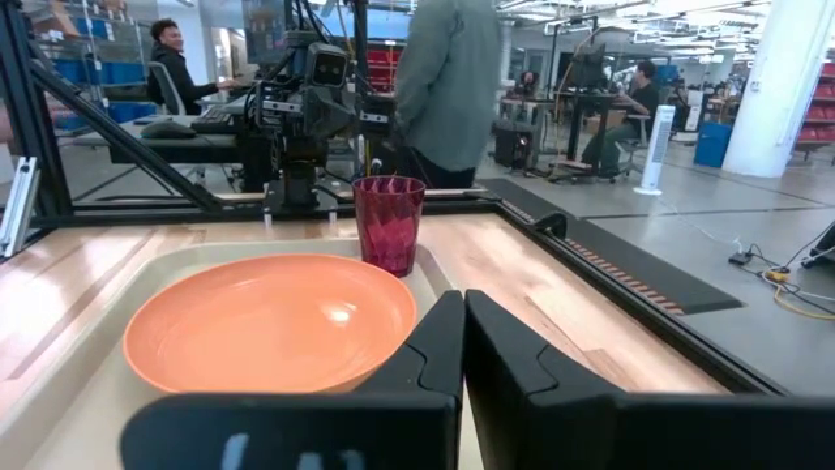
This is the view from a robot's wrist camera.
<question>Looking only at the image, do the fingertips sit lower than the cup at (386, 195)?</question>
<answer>Yes.</answer>
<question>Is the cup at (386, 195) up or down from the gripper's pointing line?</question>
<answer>Down.</answer>
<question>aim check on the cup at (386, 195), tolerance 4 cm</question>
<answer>No.</answer>
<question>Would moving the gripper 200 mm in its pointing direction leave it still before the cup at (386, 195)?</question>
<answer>Yes.</answer>
